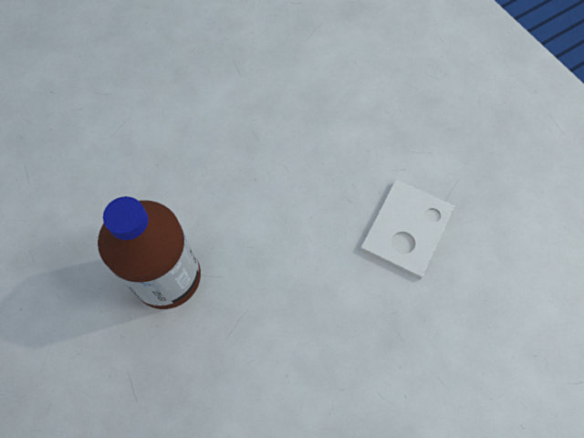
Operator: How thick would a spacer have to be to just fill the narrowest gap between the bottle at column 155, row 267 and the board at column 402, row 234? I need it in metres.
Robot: 0.16
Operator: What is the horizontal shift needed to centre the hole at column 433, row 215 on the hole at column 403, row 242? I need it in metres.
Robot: 0.04
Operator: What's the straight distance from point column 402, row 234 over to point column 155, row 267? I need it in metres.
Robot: 0.25
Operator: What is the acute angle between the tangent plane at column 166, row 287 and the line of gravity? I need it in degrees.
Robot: 0
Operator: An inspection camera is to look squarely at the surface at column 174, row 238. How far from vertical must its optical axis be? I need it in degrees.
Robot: 55
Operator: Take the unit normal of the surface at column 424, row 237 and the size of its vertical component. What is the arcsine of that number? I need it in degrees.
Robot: 90
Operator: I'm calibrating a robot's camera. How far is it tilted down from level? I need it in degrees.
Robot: 66
